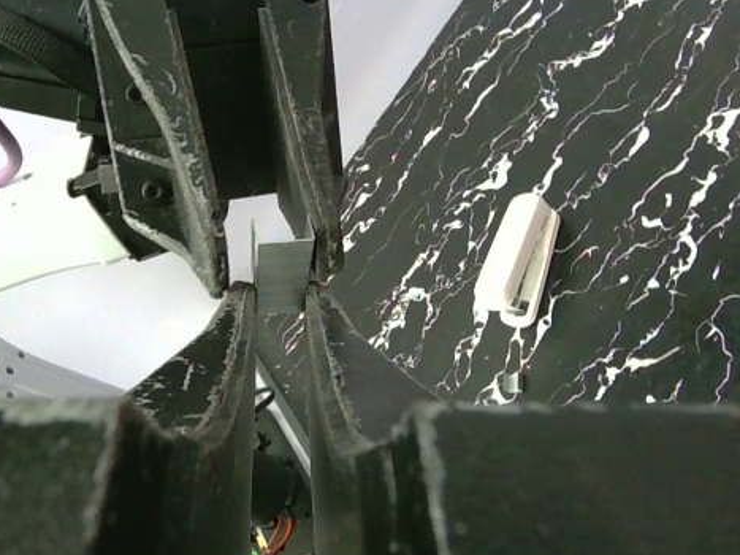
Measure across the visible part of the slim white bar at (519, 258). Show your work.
Real span ≈ 5.2 cm
Endpoints: (489, 250), (549, 267)
Span in the image = √((549 - 489)² + (267 - 250)²) = 62 px
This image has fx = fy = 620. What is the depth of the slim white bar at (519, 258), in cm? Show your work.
Depth = focal length · real span / span in the image = 620 · 5.2 / 62 = 52.0 cm
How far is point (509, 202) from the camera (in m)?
0.571
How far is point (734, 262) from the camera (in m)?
0.403
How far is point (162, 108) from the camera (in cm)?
15.0
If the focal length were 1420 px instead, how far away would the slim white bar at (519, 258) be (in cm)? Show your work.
Depth = focal length · real span / span in the image = 1420 · 5.2 / 62 = 119.1 cm
